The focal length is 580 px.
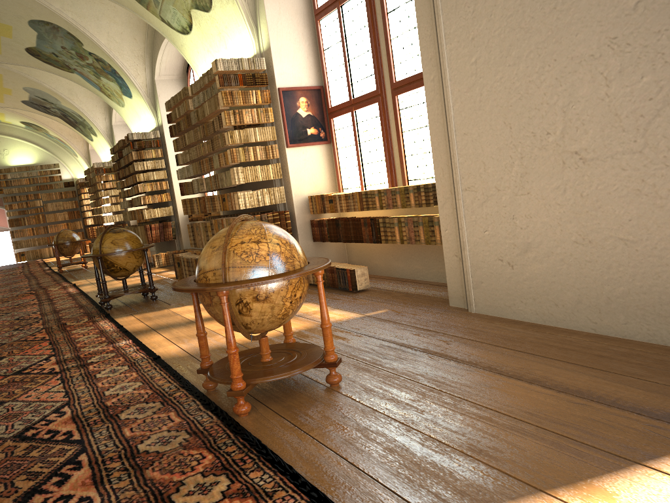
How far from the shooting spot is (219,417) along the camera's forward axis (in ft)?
13.9

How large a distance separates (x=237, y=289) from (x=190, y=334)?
3.27 metres

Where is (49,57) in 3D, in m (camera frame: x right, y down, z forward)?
(-8.81, -6.32, 17.89)

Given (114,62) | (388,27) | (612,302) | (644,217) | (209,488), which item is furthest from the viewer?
(114,62)

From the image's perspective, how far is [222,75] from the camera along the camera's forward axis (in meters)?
9.28

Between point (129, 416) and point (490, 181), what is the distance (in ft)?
12.9

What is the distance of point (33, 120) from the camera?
1106 inches

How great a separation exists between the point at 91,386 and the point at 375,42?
612 cm

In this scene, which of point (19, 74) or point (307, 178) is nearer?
point (307, 178)

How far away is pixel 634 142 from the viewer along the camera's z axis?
4395 mm

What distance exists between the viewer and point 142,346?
6864mm

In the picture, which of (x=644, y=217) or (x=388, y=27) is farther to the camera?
(x=388, y=27)

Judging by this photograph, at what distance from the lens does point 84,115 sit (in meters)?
22.8

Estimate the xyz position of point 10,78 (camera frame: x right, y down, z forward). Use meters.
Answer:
(-11.95, -6.77, 21.34)

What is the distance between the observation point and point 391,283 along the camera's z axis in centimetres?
879

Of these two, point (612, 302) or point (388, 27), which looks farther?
point (388, 27)

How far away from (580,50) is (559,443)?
314 centimetres

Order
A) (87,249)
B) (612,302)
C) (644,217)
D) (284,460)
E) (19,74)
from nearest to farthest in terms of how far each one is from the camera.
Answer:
(284,460) → (644,217) → (612,302) → (19,74) → (87,249)

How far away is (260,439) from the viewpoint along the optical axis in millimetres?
3807

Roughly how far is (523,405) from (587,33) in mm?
2949

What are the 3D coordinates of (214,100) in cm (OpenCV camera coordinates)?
(-199, -270, 964)

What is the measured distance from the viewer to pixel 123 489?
3.32 metres

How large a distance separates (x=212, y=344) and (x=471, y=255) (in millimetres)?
3028
